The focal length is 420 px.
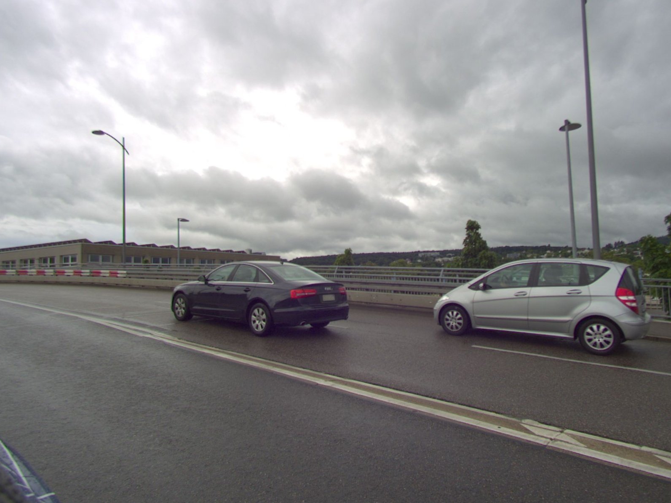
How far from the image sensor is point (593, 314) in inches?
269

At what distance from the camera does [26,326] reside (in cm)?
983

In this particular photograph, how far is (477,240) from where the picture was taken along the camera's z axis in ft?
46.6

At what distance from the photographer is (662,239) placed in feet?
36.2

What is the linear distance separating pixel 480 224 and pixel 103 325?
1152cm

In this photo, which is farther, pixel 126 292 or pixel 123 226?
pixel 123 226

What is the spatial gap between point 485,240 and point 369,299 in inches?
315

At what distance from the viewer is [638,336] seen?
21.1 ft

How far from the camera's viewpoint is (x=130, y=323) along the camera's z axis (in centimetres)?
957

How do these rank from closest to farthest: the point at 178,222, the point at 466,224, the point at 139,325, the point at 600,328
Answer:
the point at 600,328 → the point at 139,325 → the point at 466,224 → the point at 178,222

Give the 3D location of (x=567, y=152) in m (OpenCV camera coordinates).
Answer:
(7.20, -3.00, 12.87)

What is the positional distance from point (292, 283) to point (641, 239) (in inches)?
371

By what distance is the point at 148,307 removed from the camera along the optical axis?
13.7 m

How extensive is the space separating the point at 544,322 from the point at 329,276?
401cm

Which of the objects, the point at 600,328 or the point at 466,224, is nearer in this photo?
the point at 600,328

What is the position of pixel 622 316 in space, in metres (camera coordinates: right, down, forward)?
(4.54, 1.01, 6.56)

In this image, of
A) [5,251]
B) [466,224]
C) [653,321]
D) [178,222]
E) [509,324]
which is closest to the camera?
[653,321]

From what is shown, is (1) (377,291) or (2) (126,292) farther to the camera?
(2) (126,292)

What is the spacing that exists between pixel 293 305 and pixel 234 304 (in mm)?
1645

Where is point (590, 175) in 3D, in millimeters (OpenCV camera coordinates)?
(5864, -1705, 9524)

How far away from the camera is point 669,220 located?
10.9 meters

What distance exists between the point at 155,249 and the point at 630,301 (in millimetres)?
69416

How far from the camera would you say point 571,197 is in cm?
1277
